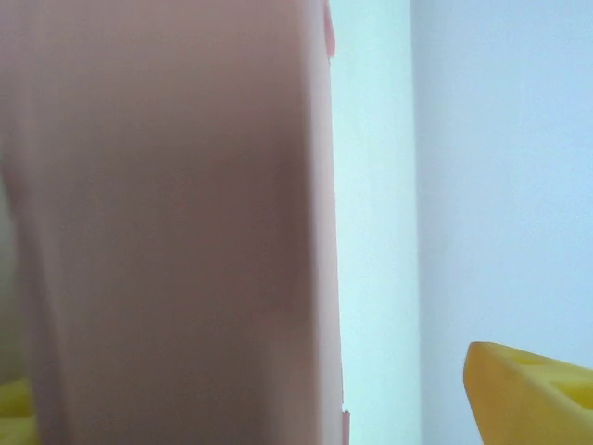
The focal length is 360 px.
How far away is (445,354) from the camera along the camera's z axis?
0.494 meters

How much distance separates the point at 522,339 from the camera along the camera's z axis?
441 mm

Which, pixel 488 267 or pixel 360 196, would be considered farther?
pixel 488 267

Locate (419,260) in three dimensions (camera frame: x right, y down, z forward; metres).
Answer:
(0.158, 0.051, 0.474)

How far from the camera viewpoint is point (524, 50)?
0.374 metres

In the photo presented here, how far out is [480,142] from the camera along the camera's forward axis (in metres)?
0.416

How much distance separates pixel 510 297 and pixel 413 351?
0.136 metres

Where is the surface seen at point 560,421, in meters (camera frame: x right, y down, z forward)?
(0.045, 0.034, 0.062)

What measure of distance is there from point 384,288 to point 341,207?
132 mm

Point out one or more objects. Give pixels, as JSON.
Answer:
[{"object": "paper box", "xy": [167, 222]}]

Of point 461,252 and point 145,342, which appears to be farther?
point 461,252

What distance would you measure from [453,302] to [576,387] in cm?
43.5

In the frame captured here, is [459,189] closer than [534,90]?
No

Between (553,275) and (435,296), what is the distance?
0.450ft

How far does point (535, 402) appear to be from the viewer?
6.8 cm

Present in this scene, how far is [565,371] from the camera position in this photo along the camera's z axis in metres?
0.074

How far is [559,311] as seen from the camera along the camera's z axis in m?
0.413

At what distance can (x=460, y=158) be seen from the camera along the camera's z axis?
0.432 m
